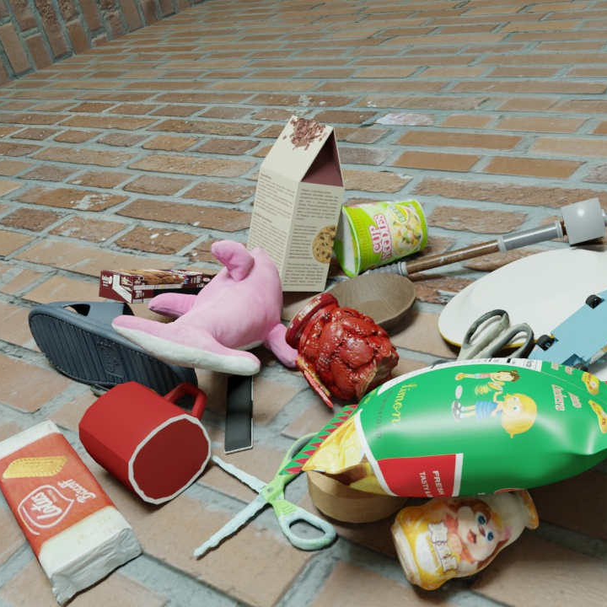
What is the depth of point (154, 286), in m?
0.939
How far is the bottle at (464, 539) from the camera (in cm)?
58.9
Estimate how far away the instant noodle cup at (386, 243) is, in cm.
101.5
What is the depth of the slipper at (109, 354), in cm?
89.9
